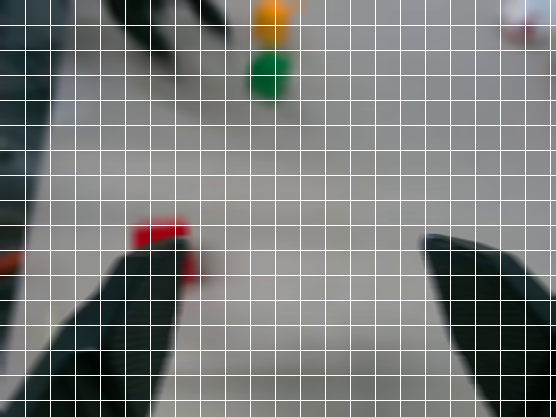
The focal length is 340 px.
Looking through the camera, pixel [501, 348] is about 6.7 cm away.
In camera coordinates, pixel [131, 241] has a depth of 22.4 cm.
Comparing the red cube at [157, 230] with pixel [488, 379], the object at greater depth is the red cube at [157, 230].
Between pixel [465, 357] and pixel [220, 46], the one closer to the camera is pixel [465, 357].
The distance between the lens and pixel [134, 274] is 6.9 cm.
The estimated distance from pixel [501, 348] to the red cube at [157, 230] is 17.0 cm.
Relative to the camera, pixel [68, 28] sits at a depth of 34.1 cm.
